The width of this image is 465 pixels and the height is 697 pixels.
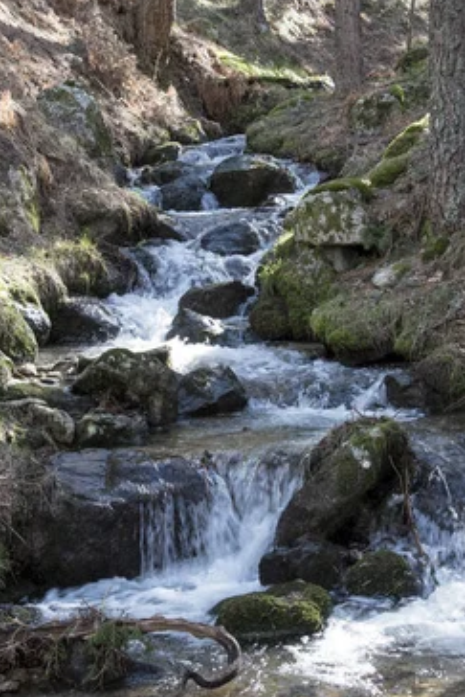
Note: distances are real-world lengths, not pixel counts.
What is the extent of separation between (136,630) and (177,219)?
30.7ft

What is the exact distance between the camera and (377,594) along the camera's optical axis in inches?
279

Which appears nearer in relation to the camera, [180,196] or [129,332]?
[129,332]

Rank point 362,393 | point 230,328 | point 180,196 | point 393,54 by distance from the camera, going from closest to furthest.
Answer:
1. point 362,393
2. point 230,328
3. point 180,196
4. point 393,54

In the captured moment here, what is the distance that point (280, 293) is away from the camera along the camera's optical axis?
1217 cm

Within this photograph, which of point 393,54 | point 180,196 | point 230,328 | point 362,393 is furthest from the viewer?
point 393,54

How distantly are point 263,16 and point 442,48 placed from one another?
1485 centimetres

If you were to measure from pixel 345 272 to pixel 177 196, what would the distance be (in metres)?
4.65

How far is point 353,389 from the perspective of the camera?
1012 cm

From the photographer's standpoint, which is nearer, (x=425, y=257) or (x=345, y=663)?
(x=345, y=663)

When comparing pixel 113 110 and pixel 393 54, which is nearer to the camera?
pixel 113 110

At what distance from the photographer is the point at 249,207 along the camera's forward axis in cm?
1572

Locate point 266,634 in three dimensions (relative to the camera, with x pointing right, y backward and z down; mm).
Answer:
(216, -6606, 1791)

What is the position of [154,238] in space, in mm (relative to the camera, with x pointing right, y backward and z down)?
(-1059, -14304, -1488)

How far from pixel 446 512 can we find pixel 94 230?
7251 millimetres

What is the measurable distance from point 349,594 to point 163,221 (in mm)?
8275

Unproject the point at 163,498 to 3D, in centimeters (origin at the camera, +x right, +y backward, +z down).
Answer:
(-52, -805, 114)

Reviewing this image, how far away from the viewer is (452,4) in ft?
34.4

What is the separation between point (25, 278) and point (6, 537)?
4.79 m

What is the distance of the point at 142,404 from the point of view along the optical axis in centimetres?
988

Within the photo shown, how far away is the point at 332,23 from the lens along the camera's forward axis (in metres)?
27.1

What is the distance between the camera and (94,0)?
18.9 metres

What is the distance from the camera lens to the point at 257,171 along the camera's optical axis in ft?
52.2
